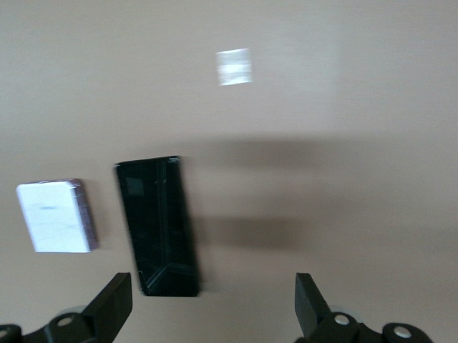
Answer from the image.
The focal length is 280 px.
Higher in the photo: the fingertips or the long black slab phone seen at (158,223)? the long black slab phone seen at (158,223)
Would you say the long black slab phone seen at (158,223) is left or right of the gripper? left
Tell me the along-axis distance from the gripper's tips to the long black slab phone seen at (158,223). 130 mm
